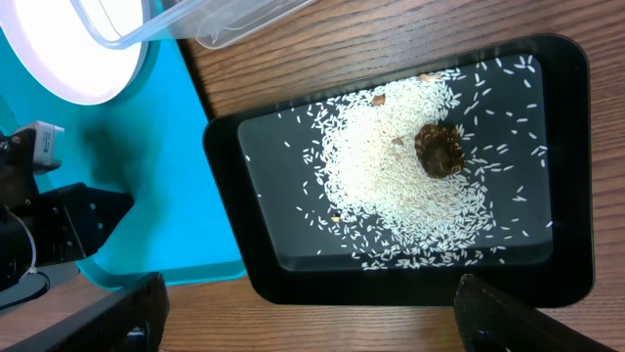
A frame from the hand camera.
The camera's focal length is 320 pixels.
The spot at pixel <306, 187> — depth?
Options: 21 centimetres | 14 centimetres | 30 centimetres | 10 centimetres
30 centimetres
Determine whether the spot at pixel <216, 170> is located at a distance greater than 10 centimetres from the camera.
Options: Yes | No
Yes
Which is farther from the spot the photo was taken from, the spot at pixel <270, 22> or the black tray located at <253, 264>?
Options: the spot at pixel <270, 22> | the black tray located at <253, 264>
the black tray located at <253, 264>
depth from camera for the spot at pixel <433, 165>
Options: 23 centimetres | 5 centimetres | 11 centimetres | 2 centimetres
23 centimetres
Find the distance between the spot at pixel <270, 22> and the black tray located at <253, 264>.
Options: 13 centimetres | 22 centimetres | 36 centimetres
22 centimetres
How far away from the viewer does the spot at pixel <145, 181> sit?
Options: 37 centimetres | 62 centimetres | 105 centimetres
37 centimetres
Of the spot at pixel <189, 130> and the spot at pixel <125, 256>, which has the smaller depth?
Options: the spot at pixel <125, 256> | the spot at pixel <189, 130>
the spot at pixel <189, 130>
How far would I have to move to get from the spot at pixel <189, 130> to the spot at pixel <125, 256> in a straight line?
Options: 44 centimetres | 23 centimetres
23 centimetres
